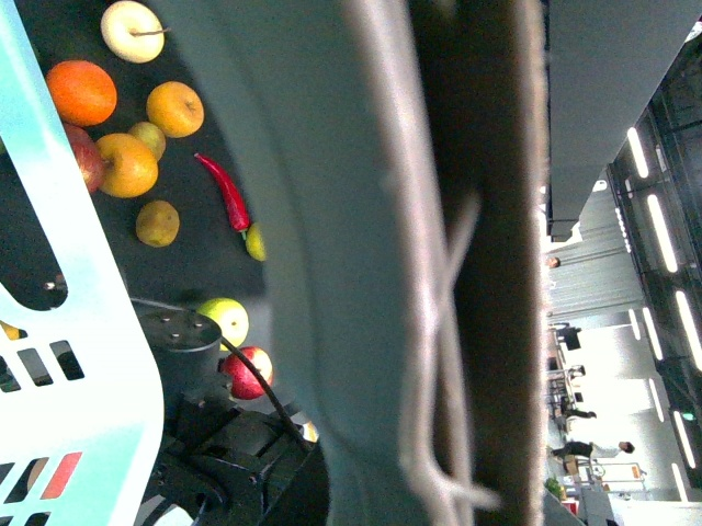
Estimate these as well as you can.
[request] How far away from the viewer does pixel [229, 462] sit? Roughly is fine.
[reply] approx. 20 centimeters
[request] I'm trying to figure out if pixel [113, 308] or pixel [269, 438] is closer to the camera. Which?
[reply] pixel [113, 308]
[request] Need the closer of pixel [76, 230] and pixel [240, 506] to the camera.
[reply] pixel [76, 230]
[request] i need the depth for pixel [260, 435]
Roughly is fine.
[reply] approx. 22 centimeters
[request] What is the distance between the camera and pixel [47, 350]? Roughly is fine.
[reply] approx. 20 centimeters
[request] How far do you reckon pixel [229, 462] is from pixel [240, 506]? Roughly is fine.
[reply] approx. 3 centimeters
[request] If you measured straight from pixel [269, 438] to pixel [76, 230] with a ruler, what would you get? Roughly is fine.
[reply] approx. 13 centimeters
